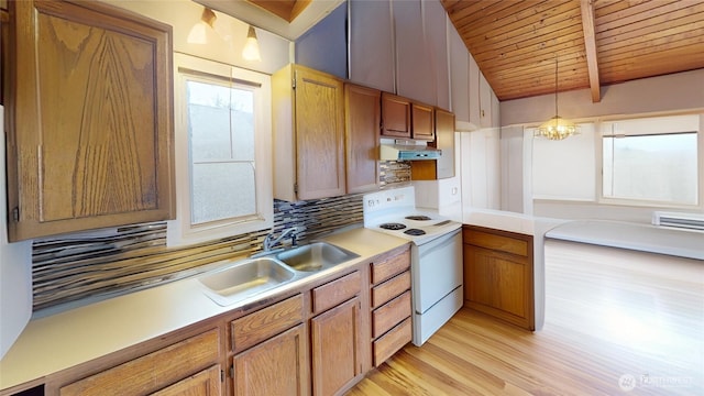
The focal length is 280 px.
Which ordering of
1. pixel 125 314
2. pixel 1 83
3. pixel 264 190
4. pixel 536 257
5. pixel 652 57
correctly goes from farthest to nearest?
pixel 652 57
pixel 536 257
pixel 264 190
pixel 125 314
pixel 1 83

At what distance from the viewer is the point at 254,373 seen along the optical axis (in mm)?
1289

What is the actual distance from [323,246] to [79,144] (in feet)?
4.73

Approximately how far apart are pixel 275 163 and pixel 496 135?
298cm

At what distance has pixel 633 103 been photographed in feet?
13.4

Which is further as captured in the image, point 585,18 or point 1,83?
point 585,18

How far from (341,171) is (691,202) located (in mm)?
5592

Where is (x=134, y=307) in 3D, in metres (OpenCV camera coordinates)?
(-0.95, 0.48, 1.23)

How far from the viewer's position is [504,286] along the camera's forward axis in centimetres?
260

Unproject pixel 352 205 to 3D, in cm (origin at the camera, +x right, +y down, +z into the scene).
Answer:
(0, 6, 254)

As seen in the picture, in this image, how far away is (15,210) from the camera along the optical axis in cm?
88

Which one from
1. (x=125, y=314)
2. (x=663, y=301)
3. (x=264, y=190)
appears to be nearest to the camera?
(x=125, y=314)

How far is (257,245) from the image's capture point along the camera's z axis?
193 cm

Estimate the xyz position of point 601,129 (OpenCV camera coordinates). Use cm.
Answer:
(421, -116, 474)

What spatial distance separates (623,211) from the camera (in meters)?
4.66

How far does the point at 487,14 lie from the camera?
3559mm

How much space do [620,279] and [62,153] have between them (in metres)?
5.18

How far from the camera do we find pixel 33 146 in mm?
888

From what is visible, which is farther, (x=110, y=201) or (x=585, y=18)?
(x=585, y=18)

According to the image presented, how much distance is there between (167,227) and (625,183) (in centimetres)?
641

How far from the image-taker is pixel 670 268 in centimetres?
381

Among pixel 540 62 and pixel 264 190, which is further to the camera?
pixel 540 62

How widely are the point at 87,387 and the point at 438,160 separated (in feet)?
9.20
